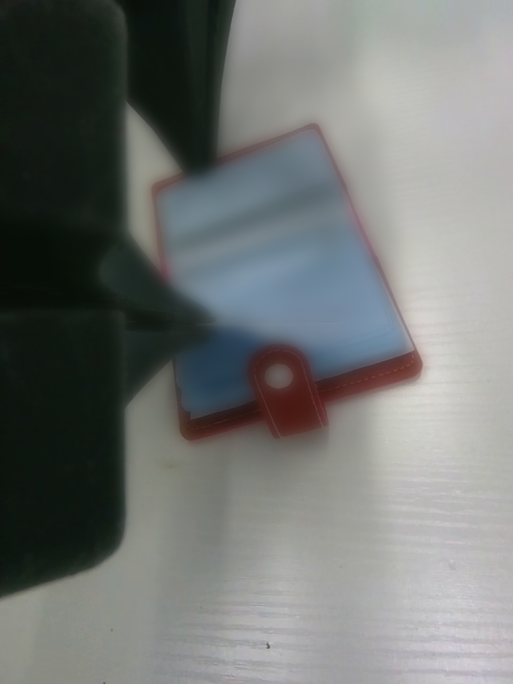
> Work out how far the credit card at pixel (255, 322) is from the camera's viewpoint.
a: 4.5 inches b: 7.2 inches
b
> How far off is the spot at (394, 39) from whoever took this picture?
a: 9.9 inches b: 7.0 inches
a
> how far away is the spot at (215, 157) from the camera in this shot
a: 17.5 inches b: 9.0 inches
b
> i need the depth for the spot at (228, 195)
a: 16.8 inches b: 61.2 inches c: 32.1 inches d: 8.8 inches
d
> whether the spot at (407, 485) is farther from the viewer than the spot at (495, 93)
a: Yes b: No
b
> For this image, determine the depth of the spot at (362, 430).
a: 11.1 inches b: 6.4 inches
b
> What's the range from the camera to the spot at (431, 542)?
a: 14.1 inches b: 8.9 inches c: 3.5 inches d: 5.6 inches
d
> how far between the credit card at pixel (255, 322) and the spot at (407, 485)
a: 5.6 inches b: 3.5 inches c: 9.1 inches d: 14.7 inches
b
